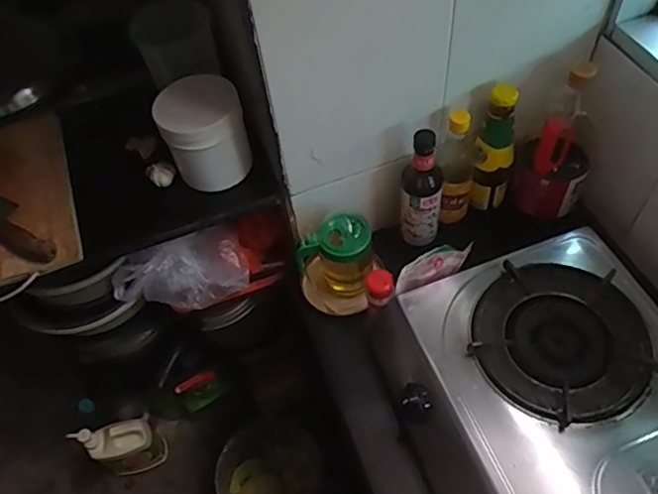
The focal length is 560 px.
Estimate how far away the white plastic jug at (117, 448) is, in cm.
143.4
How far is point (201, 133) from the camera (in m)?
0.83
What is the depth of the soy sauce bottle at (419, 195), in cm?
90.2
